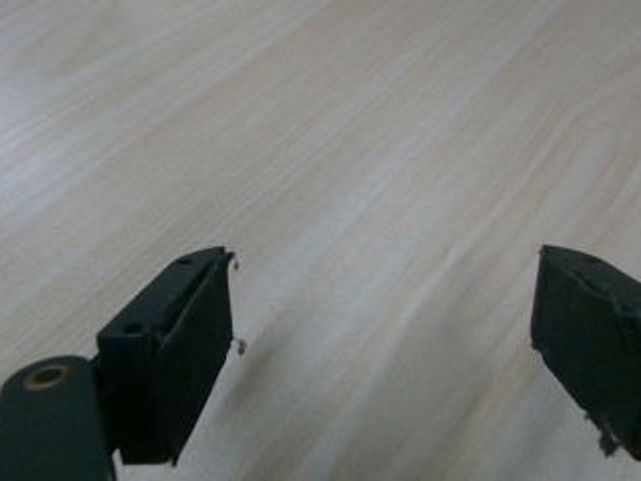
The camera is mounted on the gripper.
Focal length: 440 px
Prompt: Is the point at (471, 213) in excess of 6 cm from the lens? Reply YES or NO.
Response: YES.

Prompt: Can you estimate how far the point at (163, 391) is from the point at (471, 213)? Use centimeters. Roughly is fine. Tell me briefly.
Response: Around 10 cm, point to point.

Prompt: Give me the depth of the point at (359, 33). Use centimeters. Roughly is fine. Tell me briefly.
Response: Maybe 18 cm.

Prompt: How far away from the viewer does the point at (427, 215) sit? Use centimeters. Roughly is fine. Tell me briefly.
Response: It's roughly 13 cm from the lens.

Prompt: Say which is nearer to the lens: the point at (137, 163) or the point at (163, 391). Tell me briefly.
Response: The nearer one is the point at (163, 391).

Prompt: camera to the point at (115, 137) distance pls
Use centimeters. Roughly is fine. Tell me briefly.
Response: It's 16 cm away.

